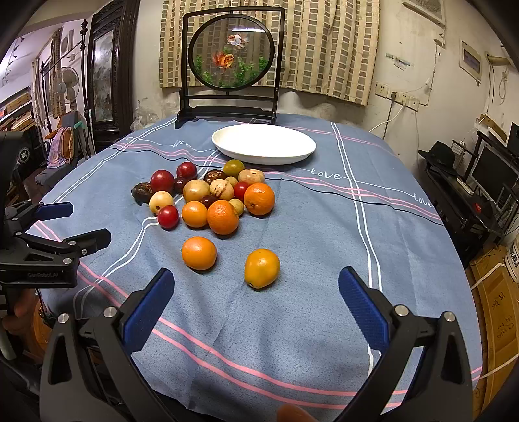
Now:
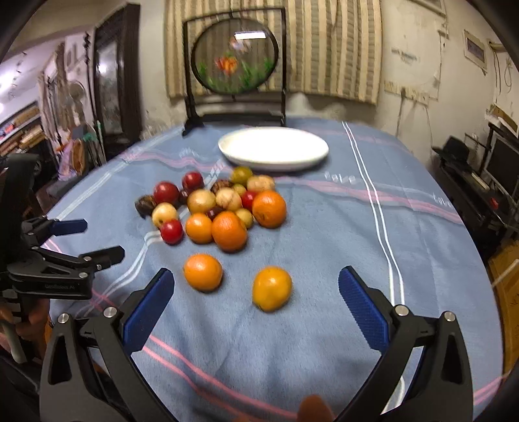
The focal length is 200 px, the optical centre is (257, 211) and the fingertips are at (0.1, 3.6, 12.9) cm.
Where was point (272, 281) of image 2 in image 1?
[262, 261]
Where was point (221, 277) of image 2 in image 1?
[215, 258]
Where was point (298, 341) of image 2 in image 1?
[286, 317]
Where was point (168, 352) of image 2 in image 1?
[167, 326]
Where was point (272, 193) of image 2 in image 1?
[262, 185]
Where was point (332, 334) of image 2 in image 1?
[316, 311]
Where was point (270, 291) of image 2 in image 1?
[261, 271]
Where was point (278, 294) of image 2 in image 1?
[268, 273]
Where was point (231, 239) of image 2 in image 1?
[225, 225]
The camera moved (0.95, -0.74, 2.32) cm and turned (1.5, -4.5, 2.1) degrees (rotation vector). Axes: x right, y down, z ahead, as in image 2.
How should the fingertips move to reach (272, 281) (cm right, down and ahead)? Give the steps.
Match in image 1: (262, 261)
Lens distortion: too large to triangulate
Estimated depth ≈ 16.2 cm
Right of the camera ≈ 1.3 cm
Down from the camera ≈ 5.9 cm
From the fingertips = (right, down, depth) - fingertips = (1.3, 5.9, 16.2) - (0.1, 3.6, 12.9) = (1.2, 2.3, 3.3) cm
Would closing now pinch that exact spot? no
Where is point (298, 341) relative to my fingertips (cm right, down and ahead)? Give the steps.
Match in image 1: (286, 317)
Lens distortion: too large to triangulate
Estimated depth ≈ 14.1 cm
Right of the camera ≈ 3.5 cm
Down from the camera ≈ 11.1 cm
From the fingertips = (right, down, depth) - fingertips = (3.5, 11.1, 14.1) - (0.1, 3.6, 12.9) = (3.4, 7.5, 1.2) cm
Would closing now pinch that exact spot? no
